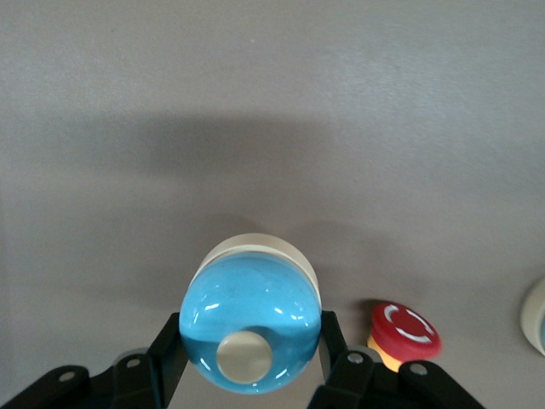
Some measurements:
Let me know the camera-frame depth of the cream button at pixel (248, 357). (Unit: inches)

Depth: 4.6 inches.

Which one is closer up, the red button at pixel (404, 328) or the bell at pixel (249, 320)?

Looks like the bell.

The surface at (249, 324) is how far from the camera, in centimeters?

Looks like 12.0 centimeters.

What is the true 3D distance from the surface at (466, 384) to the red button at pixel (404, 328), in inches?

The distance is about 3.0 inches.

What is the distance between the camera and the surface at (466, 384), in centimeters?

20.9 centimeters, roughly.

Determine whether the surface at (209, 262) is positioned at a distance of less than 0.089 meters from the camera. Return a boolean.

false

